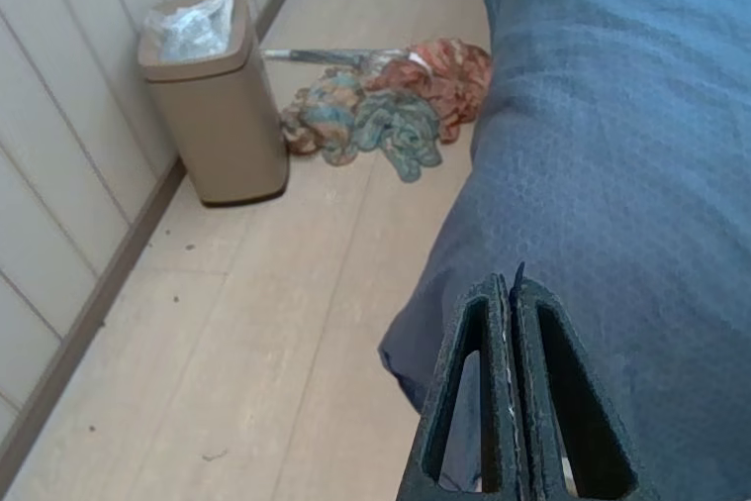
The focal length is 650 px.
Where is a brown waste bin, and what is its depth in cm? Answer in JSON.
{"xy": [209, 90], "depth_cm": 107.0}
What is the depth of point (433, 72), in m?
1.349
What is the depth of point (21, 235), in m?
0.984
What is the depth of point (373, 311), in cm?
111.3
